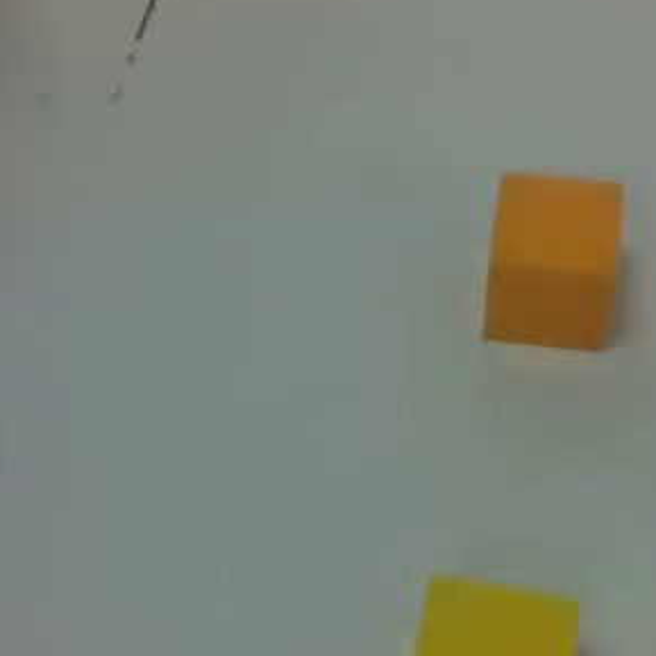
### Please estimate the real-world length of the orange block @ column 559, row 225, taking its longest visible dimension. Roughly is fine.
I make the orange block @ column 559, row 225 about 2 inches.

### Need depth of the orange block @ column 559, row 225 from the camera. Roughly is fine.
18 inches from the camera.

